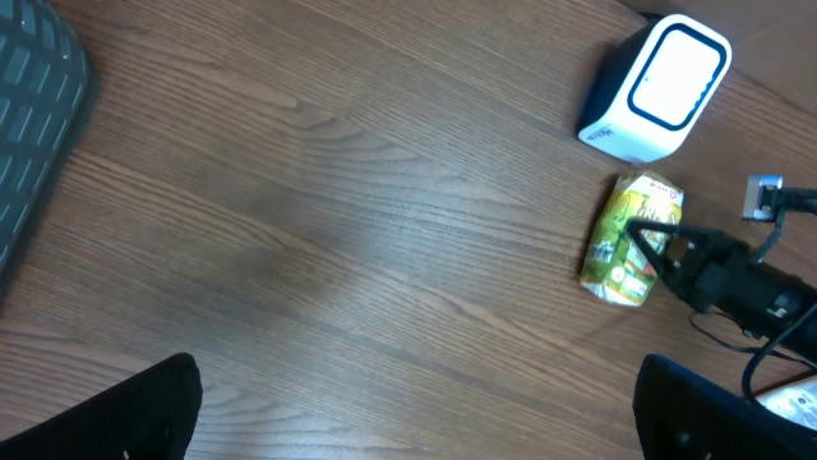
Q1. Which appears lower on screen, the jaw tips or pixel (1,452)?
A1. pixel (1,452)

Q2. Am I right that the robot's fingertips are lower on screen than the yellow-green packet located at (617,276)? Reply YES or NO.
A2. YES

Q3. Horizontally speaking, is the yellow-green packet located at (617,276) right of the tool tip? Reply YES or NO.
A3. YES

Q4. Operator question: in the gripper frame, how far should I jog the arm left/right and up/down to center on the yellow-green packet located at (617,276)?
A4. right 21.4 centimetres; down 15.9 centimetres

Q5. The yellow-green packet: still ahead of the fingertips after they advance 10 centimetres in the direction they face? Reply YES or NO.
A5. YES

